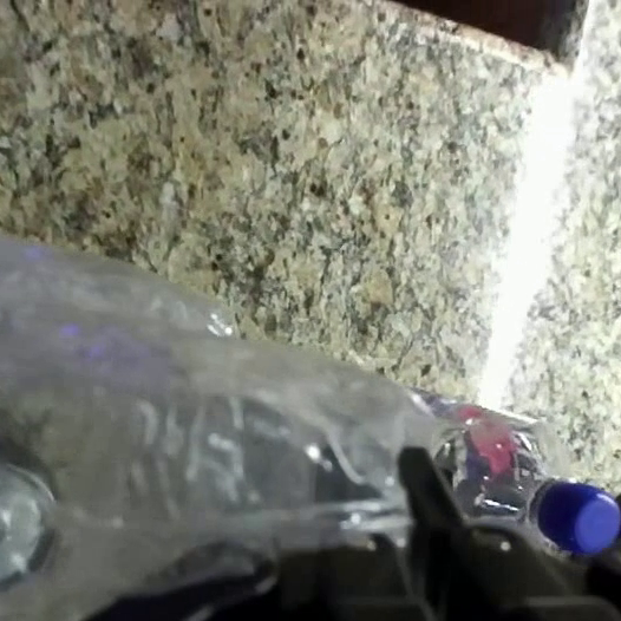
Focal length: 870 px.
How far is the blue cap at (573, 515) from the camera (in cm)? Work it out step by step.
True size ≈ 3.4 cm
Edges: (537, 506), (618, 528)
Size in the image = √((618 − 537)² + (528 − 506)²) = 84 px
Depth = focal length × true size ÷ size in the image = 870 × 3.4 ÷ 84 = 35.2 cm
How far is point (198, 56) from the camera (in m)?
0.455
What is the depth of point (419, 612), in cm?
10.3
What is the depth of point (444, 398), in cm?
51.2
